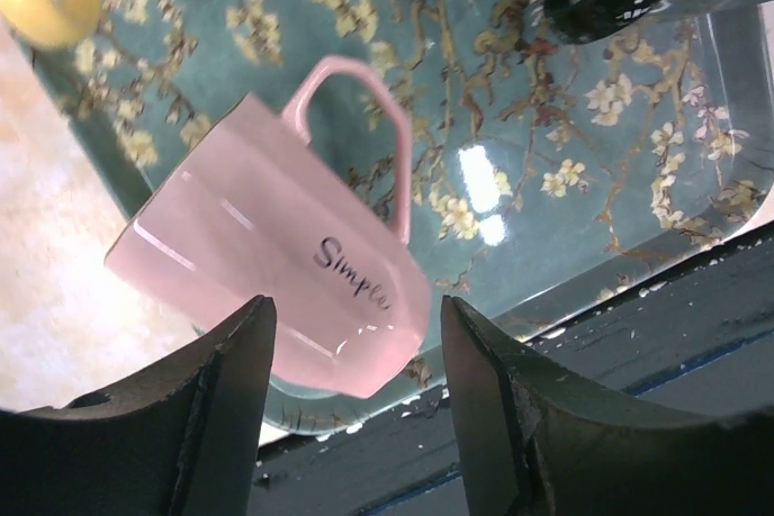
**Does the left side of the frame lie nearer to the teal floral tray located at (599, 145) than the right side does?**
no

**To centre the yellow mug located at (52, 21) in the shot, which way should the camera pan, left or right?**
left

